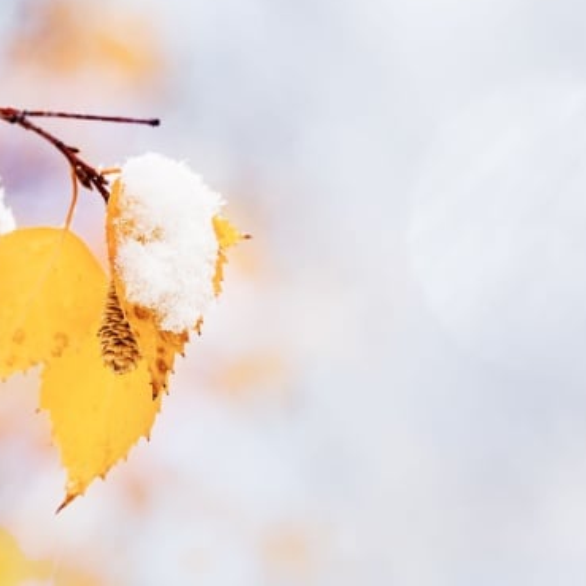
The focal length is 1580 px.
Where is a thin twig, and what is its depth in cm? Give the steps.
Position in the image: (70, 156)
Endpoints: (15, 116), (107, 191)
Span in the image = sqrt((107 - 15)**2 + (191 - 116)**2) = 119 px
Actual span ~ 2.2 cm
Distance = focal length * actual span / span in the image = 1580 * 2.2 / 119 = 29.2 cm
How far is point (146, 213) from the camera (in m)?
0.292
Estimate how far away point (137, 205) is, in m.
0.293
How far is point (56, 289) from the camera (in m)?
0.297
